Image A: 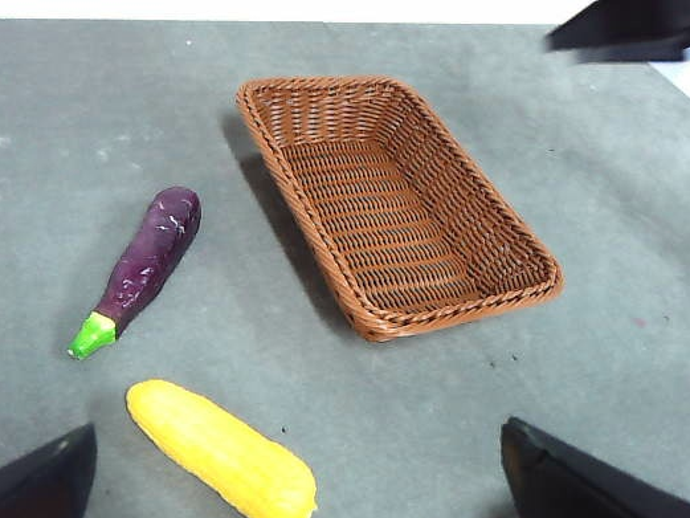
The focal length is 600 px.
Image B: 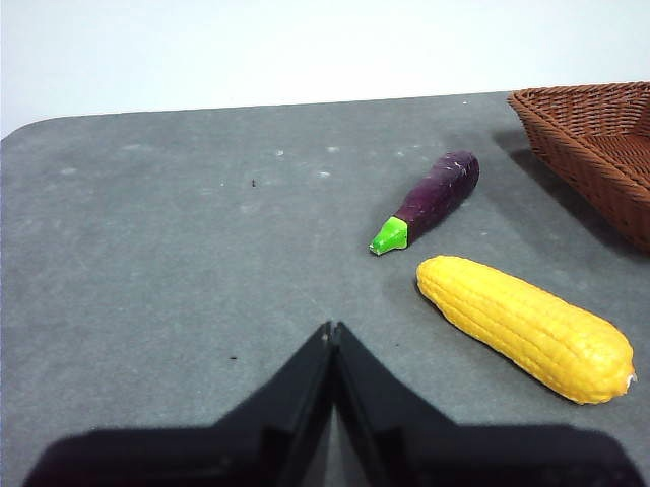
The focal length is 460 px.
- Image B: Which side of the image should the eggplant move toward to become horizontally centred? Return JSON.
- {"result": "left"}
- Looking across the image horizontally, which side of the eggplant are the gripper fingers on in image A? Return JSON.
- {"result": "right"}
